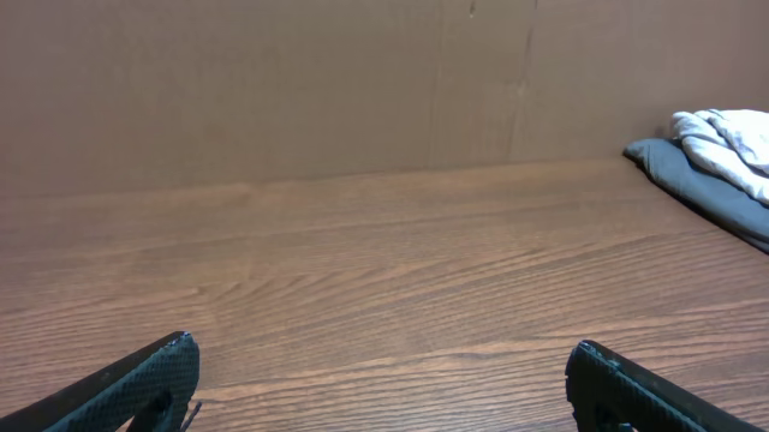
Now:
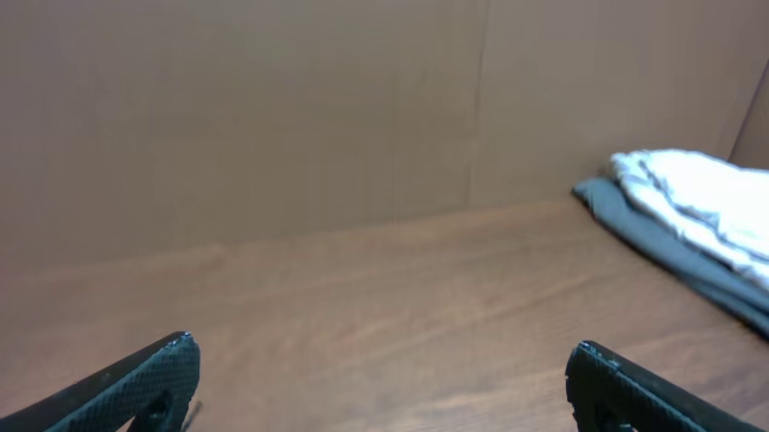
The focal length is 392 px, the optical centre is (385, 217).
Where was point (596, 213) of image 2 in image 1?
[653, 173]
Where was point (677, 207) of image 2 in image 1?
[752, 166]
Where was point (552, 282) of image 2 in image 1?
[603, 238]
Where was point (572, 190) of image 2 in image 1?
[625, 149]
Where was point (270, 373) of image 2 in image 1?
[293, 305]
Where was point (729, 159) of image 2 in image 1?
out of view
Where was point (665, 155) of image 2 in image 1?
[739, 113]
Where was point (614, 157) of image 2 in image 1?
[677, 116]
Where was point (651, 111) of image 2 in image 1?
[727, 64]
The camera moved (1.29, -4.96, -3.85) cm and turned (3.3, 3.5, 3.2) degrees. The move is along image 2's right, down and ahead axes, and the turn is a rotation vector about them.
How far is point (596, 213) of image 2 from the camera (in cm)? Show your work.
Same point in image 1: (653, 173)
Lens distortion: small
With the camera's turn undone = (653, 173) rotated by (-3.3, -3.5, -3.2) degrees = (616, 183)
Disparity in y = 183 - 213 = -30 px
Pixels from centre = 183 - 217 = -34 px
Depth = (focal length · move down - pixels from centre · move ahead) / disparity = (392 · (-4.96) - (-34) · (-3.85)) / (-30) = (-1944.32 - 130.9) / (-30) = -2075.22 / (-30) = 69.2 cm
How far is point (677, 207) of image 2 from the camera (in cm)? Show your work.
Same point in image 1: (752, 166)
Lens distortion: small
With the camera's turn undone = (752, 166) rotated by (-3.3, -3.5, -3.2) degrees = (705, 172)
Disparity in y = 172 - 207 = -35 px
Pixels from centre = 172 - 217 = -45 px
Depth = (focal length · move down - pixels from centre · move ahead) / disparity = (392 · (-4.96) - (-45) · (-3.85)) / (-35) = (-1944.32 - 173.25) / (-35) = -2117.57 / (-35) = 60.5 cm
